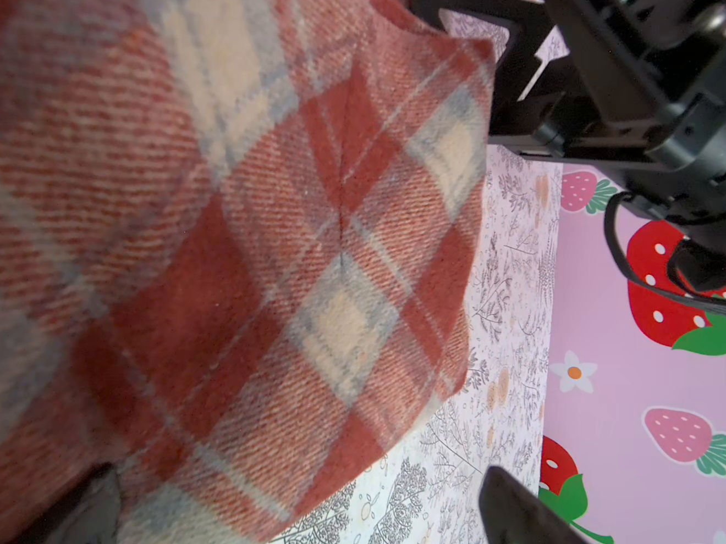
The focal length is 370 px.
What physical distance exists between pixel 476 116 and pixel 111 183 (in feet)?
0.52

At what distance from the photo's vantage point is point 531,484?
572mm

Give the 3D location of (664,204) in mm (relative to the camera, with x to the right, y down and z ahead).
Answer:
(111, -24, 161)

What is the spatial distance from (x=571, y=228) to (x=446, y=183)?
591mm

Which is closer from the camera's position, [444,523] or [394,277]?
[394,277]

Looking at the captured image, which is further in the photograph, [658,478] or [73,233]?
[658,478]

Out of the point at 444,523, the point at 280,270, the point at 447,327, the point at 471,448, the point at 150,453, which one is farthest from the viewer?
the point at 471,448

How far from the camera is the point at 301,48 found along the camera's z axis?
10.4cm

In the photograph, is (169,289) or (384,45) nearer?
(169,289)

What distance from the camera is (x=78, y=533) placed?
66 mm

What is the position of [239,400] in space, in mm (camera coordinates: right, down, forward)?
(-36, 35, 102)

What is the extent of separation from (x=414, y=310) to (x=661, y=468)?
24.81 inches

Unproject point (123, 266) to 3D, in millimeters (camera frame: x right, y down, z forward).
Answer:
(-54, -1, 76)

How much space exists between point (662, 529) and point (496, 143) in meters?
0.66

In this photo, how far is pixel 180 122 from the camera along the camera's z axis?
7.8cm

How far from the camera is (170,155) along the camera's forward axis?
0.254ft

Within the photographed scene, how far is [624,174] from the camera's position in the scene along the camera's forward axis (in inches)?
6.09

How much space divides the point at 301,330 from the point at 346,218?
0.04 metres

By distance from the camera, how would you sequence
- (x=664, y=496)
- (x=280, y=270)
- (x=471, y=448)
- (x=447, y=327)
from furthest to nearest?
(x=664, y=496), (x=471, y=448), (x=447, y=327), (x=280, y=270)

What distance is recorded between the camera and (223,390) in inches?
3.92

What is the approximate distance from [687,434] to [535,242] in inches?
13.22

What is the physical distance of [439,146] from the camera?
6.51 inches

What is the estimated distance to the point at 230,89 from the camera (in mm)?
86
